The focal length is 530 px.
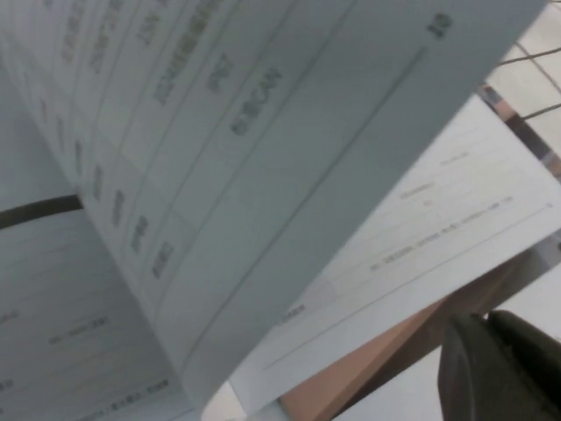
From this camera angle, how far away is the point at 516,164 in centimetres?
30.8

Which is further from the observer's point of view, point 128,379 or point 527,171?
point 527,171

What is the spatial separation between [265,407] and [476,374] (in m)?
0.164

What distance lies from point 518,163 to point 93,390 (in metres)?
0.254

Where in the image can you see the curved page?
(264, 175)

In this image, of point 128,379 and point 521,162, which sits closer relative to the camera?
point 128,379

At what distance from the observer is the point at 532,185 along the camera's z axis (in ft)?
0.989

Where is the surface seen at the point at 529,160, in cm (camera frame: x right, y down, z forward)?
(14.6, -3.3, 31.1)

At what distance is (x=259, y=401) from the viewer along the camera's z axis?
0.233 metres

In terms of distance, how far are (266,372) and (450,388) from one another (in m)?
0.140

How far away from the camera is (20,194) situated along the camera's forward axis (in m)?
0.248

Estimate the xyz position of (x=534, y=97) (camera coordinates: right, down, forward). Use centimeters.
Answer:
(16.5, -7.7, 34.3)

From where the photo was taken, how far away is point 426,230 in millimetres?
280

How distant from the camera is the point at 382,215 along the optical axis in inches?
11.12

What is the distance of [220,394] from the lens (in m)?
0.234

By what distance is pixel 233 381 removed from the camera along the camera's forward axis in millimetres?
235

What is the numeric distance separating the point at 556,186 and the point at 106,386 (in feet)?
0.849
